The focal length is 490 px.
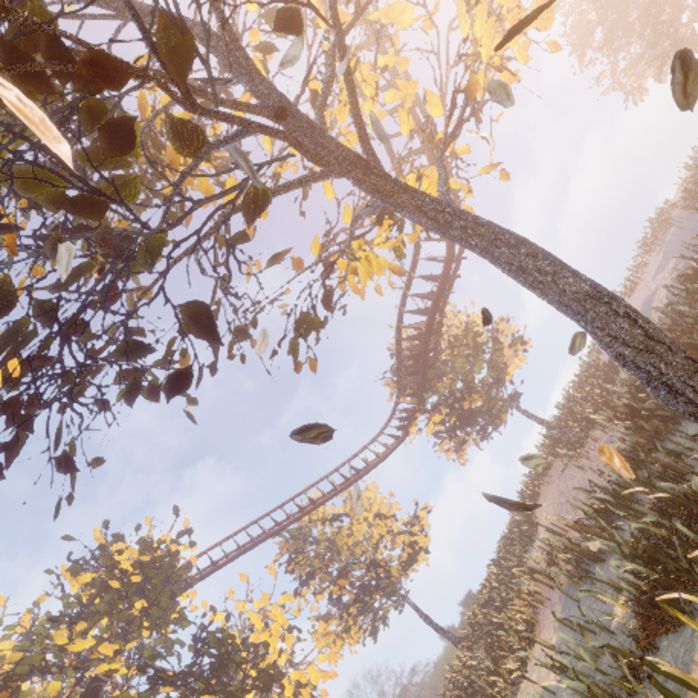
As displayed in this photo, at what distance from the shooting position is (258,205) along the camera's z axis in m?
4.69

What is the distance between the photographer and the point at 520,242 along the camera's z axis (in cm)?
486

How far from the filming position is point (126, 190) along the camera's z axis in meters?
4.34

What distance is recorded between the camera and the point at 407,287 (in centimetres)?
2044

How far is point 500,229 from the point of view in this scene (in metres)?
4.94

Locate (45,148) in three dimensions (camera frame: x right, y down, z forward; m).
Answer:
(-2.08, -1.37, 3.65)

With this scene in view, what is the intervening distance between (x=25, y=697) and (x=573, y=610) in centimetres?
2232

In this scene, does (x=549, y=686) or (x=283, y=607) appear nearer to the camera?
(x=549, y=686)

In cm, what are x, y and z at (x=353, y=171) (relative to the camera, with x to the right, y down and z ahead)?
(7, -174, 495)

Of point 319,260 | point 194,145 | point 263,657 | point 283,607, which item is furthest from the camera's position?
point 283,607

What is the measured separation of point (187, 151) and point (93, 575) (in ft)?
86.9

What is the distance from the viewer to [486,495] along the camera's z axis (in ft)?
8.47

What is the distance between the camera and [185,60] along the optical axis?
3.64 meters

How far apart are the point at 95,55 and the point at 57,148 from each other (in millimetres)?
1930

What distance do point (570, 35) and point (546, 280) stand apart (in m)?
53.4

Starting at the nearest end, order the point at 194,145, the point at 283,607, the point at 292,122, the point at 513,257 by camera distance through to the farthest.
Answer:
the point at 194,145 → the point at 513,257 → the point at 292,122 → the point at 283,607

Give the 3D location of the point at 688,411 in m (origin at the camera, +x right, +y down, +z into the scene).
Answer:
(3.16, 0.59, 4.26)

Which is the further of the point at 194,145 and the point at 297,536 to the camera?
the point at 297,536

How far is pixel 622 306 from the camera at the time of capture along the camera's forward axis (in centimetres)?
439

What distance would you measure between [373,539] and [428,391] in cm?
1045

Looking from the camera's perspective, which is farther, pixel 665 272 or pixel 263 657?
pixel 665 272

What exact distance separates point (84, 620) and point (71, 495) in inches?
701

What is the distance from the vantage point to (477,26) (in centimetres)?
605
